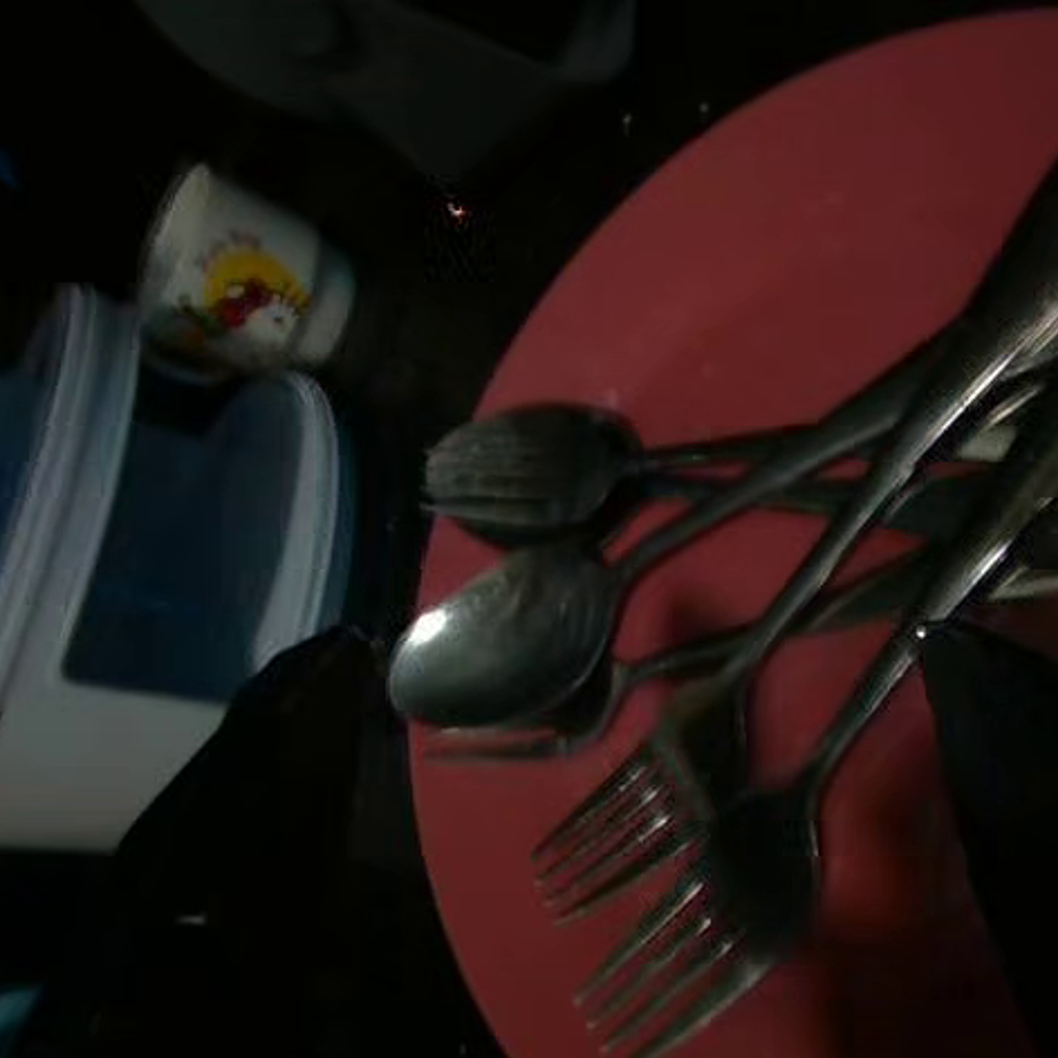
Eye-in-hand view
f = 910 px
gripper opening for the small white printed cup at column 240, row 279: 11.0 cm.
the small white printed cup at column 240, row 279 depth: 41.3 cm.
